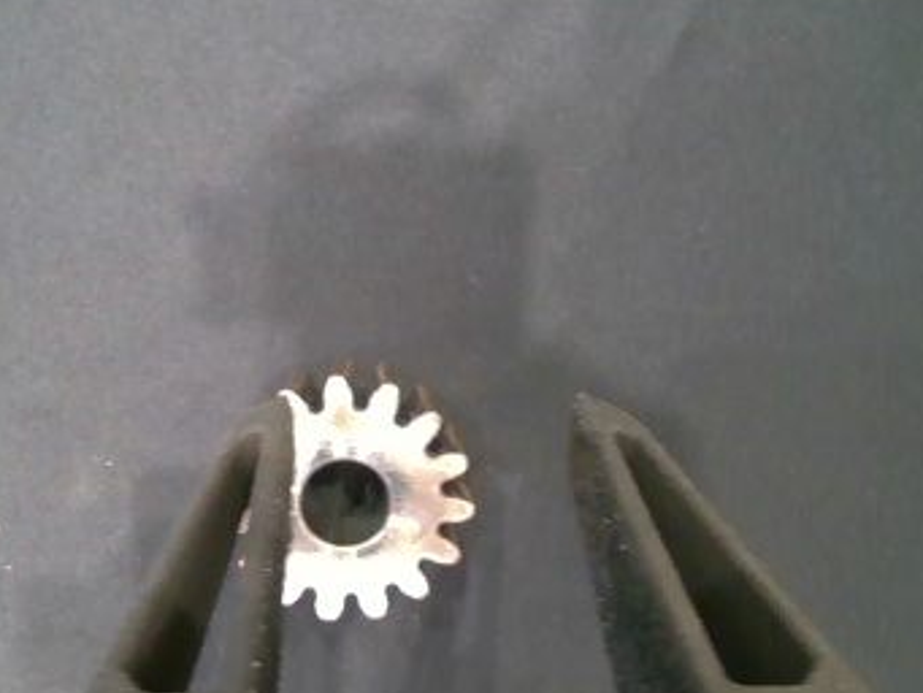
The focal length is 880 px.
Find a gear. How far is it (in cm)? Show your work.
Location: (350, 439)
Edge pixels: (377, 388), (377, 618)
Span in the image = 618 − 388 = 230 px
Real span ≈ 4.3 cm
Depth = focal length × real span / span in the image = 880 × 4.3 / 230 = 16.5 cm
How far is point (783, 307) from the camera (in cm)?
16.1
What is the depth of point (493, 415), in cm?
16.8
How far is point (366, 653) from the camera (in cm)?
18.2
